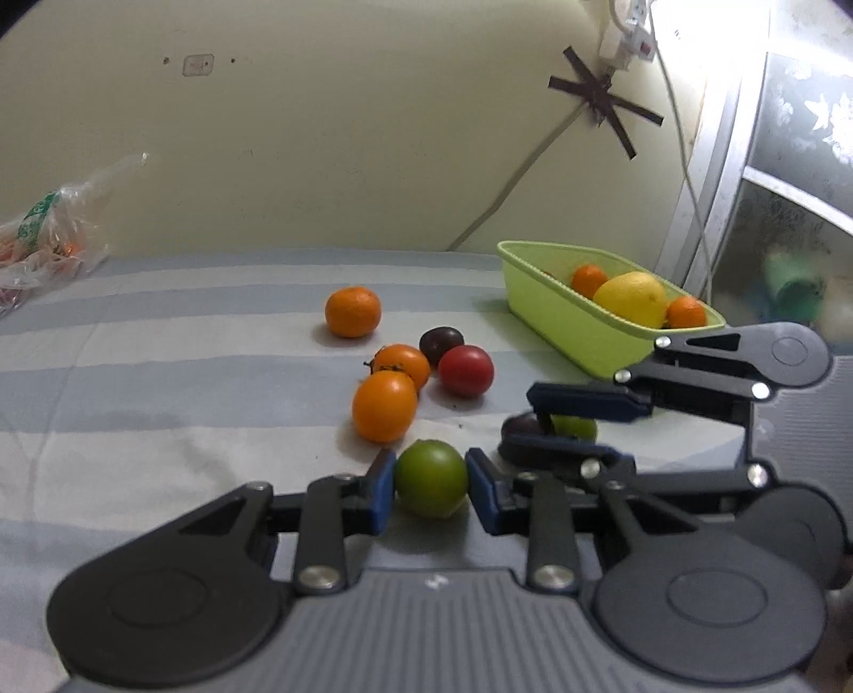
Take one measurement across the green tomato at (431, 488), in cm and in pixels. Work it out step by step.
Real span ≈ 3.0 cm
Endpoints: (431, 439), (431, 518)
Span in the image = 518 − 439 = 79 px
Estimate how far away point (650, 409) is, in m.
0.15
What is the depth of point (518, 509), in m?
0.10
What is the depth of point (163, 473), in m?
0.14
